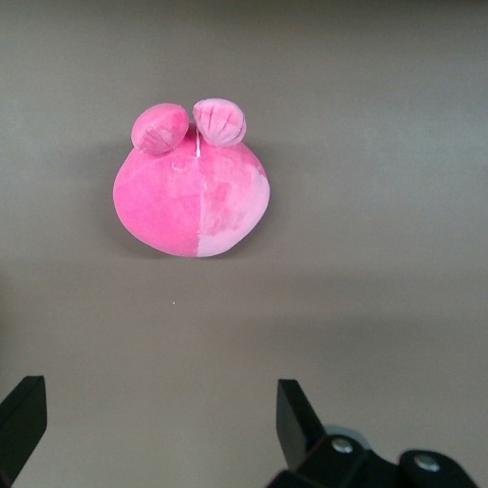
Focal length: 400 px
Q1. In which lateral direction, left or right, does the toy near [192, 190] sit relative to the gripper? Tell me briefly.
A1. To reach the toy near [192, 190], the hand has to go right.

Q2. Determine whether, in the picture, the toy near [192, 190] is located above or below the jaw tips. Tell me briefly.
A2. In the picture, the toy near [192, 190] is above the jaw tips.

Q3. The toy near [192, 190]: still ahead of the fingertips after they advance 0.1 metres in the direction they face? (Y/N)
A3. Y.

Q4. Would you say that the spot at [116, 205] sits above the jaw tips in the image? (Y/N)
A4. Y.

